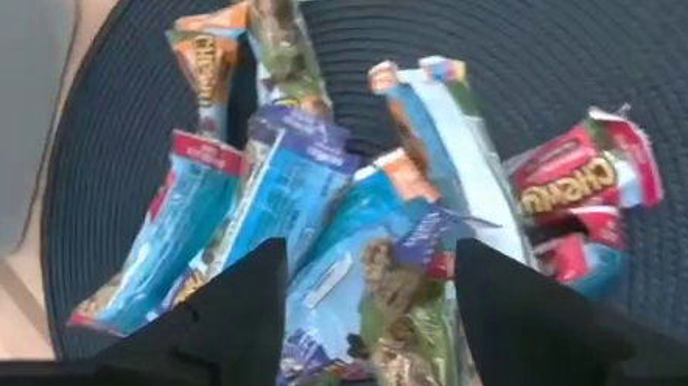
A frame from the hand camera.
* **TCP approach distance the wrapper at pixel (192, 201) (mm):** 104
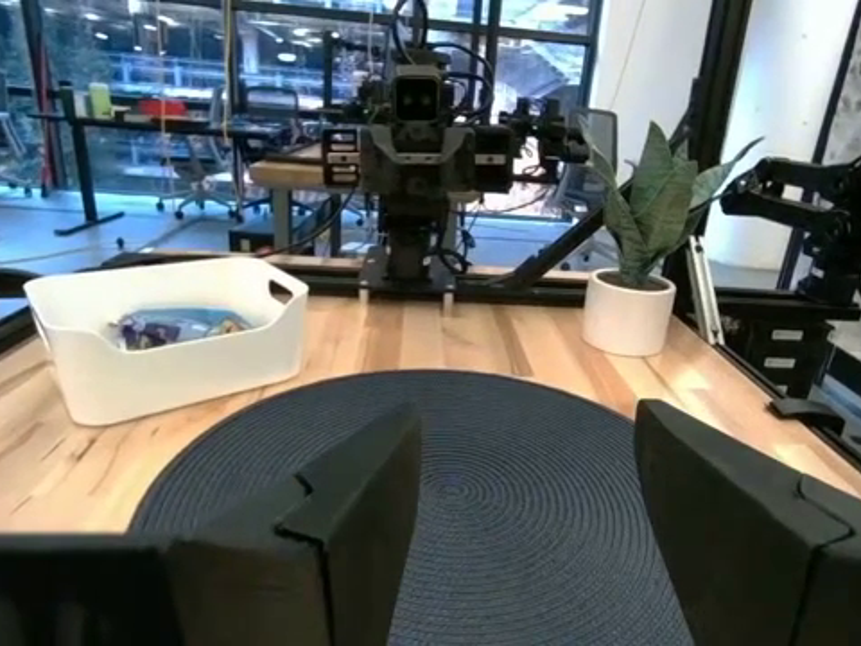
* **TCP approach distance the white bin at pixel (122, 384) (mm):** 289
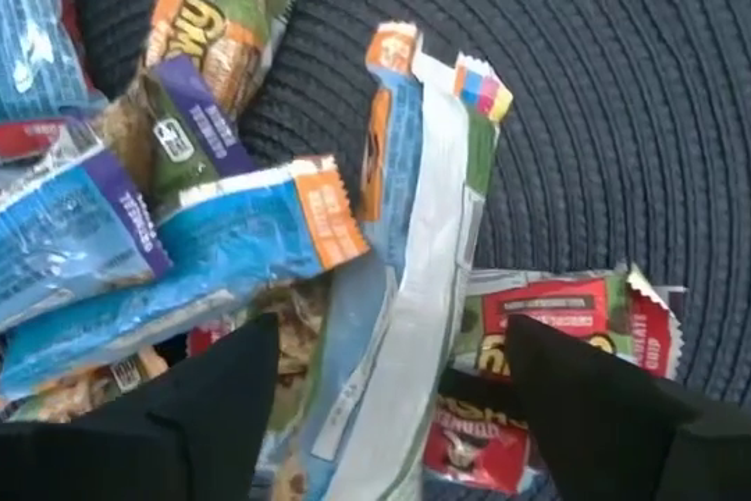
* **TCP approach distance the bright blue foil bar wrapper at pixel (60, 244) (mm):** 5
